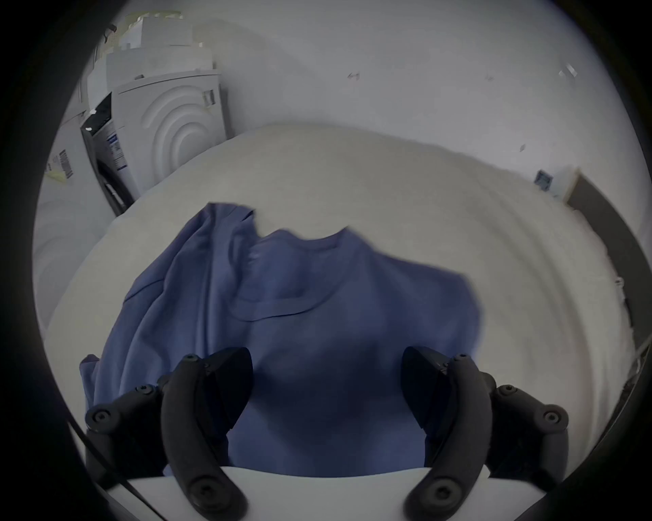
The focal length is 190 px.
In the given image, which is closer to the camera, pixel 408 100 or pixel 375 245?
pixel 375 245

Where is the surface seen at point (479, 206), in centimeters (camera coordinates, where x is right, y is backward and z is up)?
(29.1, -28.1, 10.5)

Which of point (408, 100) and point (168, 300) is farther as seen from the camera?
point (408, 100)

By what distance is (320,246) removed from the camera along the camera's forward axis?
19.9 cm

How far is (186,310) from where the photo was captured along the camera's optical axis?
0.467 feet

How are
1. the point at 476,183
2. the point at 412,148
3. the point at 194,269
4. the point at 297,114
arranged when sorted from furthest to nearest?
the point at 297,114 → the point at 412,148 → the point at 476,183 → the point at 194,269

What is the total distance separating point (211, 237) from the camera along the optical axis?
204mm

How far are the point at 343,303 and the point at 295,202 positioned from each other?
0.511ft

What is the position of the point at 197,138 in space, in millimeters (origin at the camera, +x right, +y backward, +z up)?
(-506, -547, 482)

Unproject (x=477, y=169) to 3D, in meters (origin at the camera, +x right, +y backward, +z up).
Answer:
(0.516, -0.477, 0.315)

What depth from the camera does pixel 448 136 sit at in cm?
68.5

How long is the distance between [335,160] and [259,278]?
296mm

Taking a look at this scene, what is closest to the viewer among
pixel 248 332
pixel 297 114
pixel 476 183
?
pixel 248 332

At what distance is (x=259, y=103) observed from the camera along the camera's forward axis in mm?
705

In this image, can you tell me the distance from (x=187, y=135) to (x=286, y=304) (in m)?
0.77

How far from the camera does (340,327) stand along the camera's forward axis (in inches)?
5.69

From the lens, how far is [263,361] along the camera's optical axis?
0.408 feet

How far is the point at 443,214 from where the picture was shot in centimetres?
24.8

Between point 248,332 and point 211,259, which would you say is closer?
point 248,332

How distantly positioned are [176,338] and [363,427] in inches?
6.48

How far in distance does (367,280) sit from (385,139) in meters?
0.60

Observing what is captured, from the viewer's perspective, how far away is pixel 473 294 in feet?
0.53

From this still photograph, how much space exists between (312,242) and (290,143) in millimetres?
386
